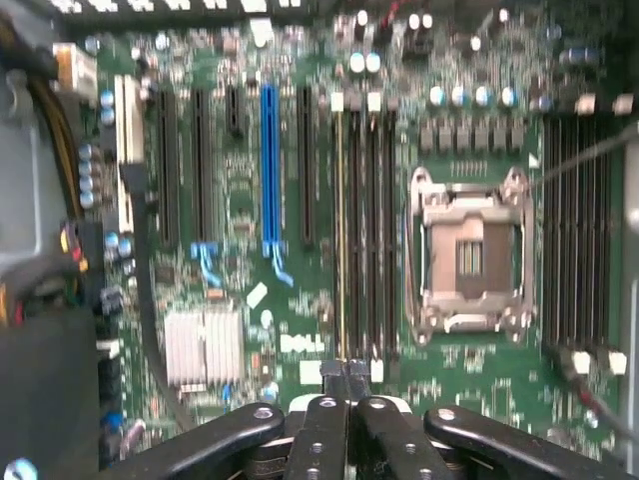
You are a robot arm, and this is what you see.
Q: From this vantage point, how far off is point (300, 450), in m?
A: 0.082m.
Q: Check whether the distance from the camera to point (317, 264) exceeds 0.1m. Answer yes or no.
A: Yes.
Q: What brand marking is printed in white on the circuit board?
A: The word "DELL".
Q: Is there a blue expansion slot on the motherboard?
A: Yes, there is a blue expansion slot on the motherboard.
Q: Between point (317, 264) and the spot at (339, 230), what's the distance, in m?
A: 0.024m.
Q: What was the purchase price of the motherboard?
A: The purchase price of the motherboard cannot be determined from the photo.
